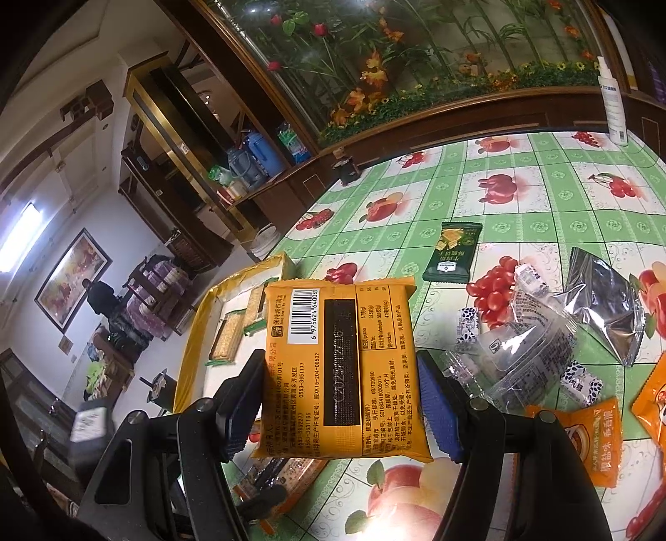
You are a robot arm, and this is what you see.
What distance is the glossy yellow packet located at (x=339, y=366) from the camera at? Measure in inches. 4.2 inches
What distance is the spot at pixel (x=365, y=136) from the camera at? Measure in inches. 46.1 inches
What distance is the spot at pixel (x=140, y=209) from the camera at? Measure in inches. 137.9 inches
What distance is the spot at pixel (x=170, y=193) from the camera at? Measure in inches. 119.1 inches
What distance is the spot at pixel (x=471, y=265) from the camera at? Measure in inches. 9.6 inches
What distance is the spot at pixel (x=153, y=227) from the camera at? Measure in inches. 147.0 inches
